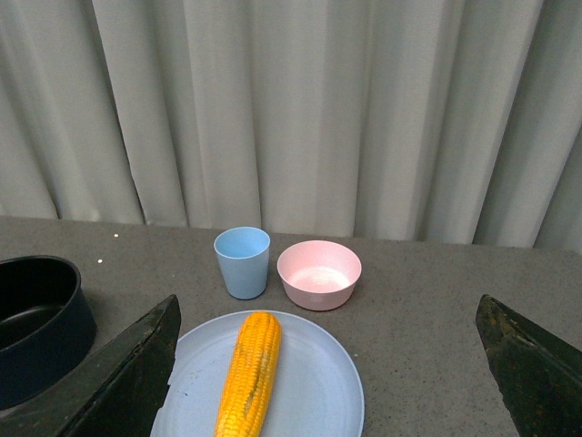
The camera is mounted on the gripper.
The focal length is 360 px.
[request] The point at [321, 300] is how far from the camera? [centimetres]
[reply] About 47.7 cm.
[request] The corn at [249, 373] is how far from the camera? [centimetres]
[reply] About 35.4 cm.
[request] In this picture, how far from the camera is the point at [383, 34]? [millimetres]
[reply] About 515 mm.
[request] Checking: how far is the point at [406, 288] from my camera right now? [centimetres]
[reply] About 53.6 cm.
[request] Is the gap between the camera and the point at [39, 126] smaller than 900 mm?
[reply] Yes.
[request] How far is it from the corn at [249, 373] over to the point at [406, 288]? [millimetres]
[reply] About 284 mm.
